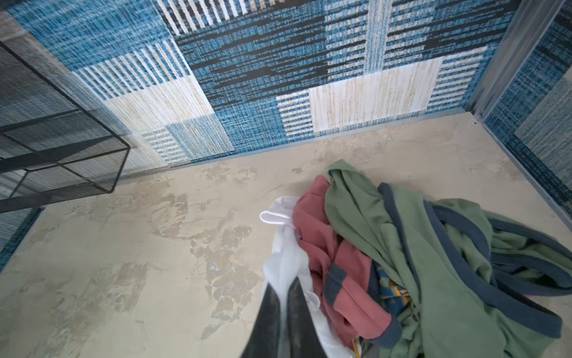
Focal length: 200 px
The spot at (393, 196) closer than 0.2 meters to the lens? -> no
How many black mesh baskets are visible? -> One basket
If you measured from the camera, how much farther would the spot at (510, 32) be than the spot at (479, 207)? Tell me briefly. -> With the spot at (479, 207) set to zero depth, the spot at (510, 32) sits at 0.117 meters.
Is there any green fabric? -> Yes, there is green fabric with dark blue trim on the right.
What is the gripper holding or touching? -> The gripper appears to be touching a piece of white fabric.
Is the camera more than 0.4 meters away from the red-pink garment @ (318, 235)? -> no
